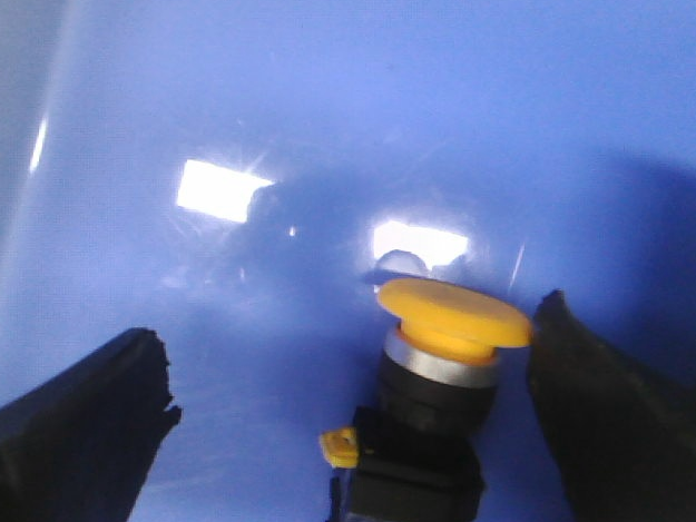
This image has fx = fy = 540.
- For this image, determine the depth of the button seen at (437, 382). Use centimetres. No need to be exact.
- The button seen at (437, 382) appears at a camera distance of 13cm.
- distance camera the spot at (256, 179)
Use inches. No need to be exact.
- Relative to the camera, the spot at (256, 179) sits at a depth of 6in.
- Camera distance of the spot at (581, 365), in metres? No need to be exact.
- The distance between the lens and the spot at (581, 365) is 0.09m.
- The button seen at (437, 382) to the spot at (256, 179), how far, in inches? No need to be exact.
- Measured in 3D, the distance from the button seen at (437, 382) to the spot at (256, 179) is 3in.
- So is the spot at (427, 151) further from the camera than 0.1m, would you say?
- yes
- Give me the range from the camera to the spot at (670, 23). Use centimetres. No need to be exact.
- The spot at (670, 23) appears at a camera distance of 15cm.
